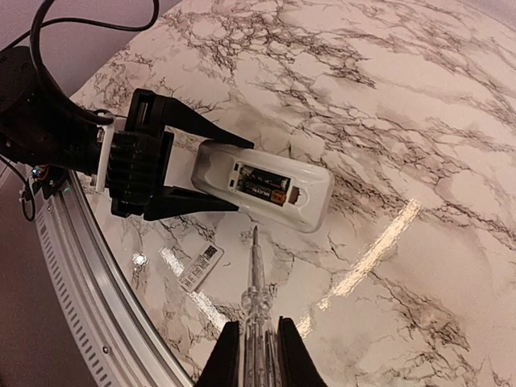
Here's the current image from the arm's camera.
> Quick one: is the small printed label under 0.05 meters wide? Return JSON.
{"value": true}
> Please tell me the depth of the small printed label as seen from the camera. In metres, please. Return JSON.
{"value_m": 0.278}
